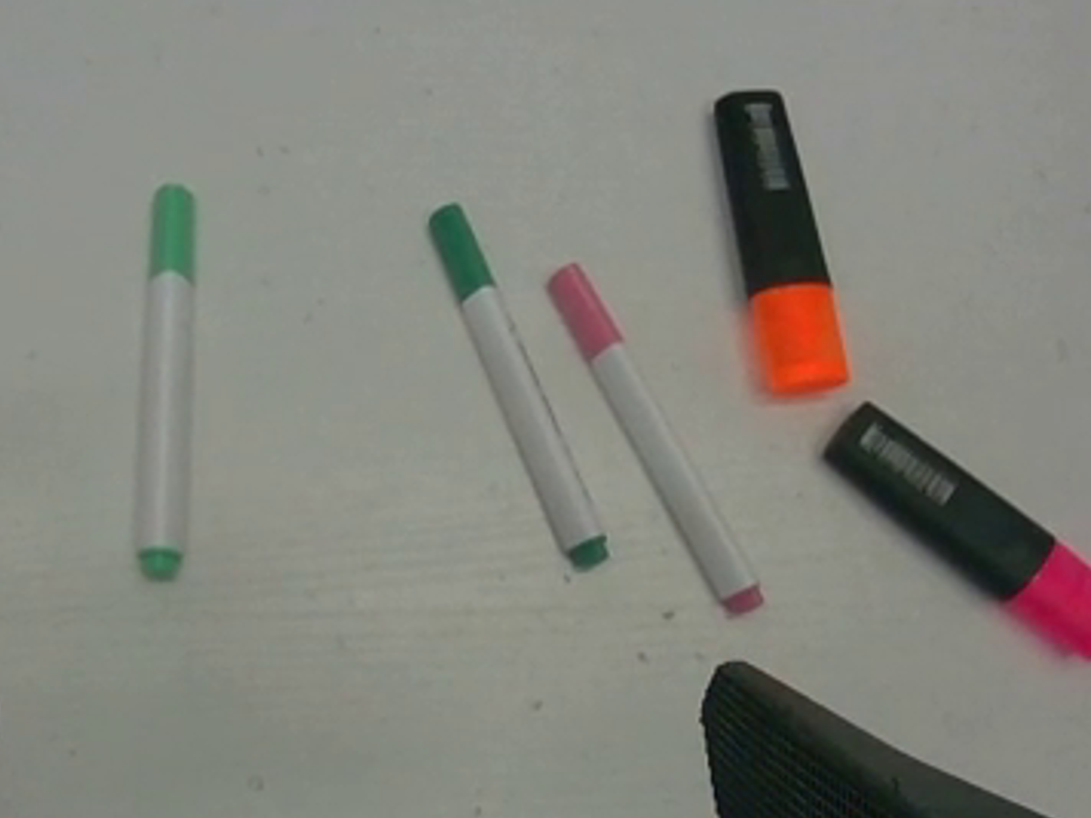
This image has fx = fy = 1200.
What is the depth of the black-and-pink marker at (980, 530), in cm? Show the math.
Real span ≈ 2.5 cm
Edge pixels: (954, 564), (1005, 499)
Apparent span = √((1005 - 954)² + (564 - 499)²) = 83 px
Depth = focal length × real span / apparent span = 1200 × 2.5 / 83 = 36.1 cm
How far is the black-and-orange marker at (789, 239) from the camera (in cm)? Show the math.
Real span ≈ 2.5 cm
Edge pixels: (739, 249), (818, 234)
Apparent span = √((818 - 739)² + (249 - 234)²) = 80 px
Depth = focal length × real span / apparent span = 1200 × 2.5 / 80 = 37.5 cm
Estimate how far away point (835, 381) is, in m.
0.378
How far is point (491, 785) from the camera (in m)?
0.352
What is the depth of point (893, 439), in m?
0.375
